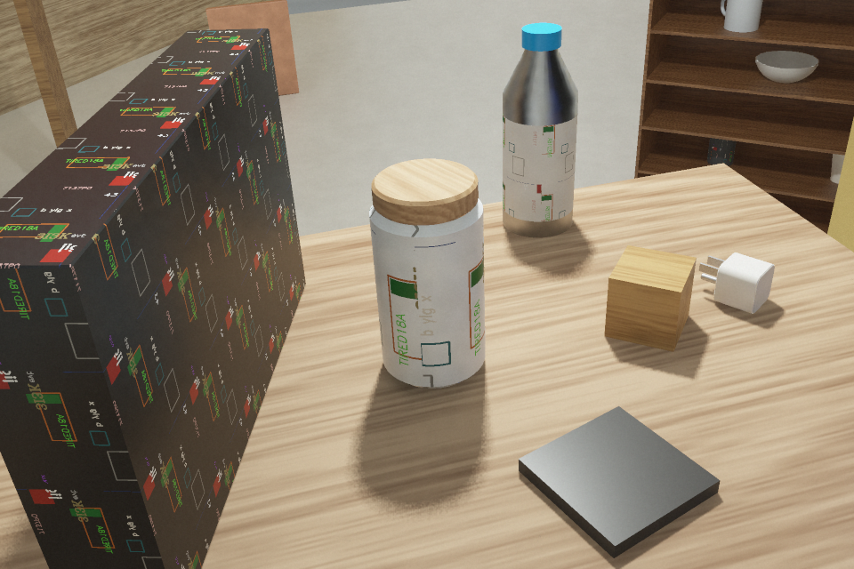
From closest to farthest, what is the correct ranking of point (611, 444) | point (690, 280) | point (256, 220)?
point (611, 444) < point (256, 220) < point (690, 280)

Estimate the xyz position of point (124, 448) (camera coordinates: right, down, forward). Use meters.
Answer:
(-0.123, 0.066, 0.346)

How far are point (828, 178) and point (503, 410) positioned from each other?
2213mm

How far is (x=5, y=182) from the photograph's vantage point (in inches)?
119.09

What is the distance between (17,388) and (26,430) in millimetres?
22

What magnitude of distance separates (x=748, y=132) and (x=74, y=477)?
7.608 ft

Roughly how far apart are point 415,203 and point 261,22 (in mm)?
3256

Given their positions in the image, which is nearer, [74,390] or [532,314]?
[74,390]

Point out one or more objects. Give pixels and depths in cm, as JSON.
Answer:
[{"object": "tile", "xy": [617, 479], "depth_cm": 45.7}, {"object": "charger", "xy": [739, 281], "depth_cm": 58.8}]

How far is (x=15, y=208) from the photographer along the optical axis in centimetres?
34.3

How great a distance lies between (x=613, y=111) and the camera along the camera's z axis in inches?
130.87

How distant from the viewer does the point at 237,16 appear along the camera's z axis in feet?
11.327

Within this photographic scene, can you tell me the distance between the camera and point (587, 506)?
0.442m

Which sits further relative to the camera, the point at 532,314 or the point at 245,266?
the point at 532,314

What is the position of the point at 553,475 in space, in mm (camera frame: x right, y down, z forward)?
(69, 103, 463)

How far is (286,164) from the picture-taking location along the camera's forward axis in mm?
599

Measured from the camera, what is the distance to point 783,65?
2366 mm

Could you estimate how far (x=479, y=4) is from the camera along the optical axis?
15.770 feet
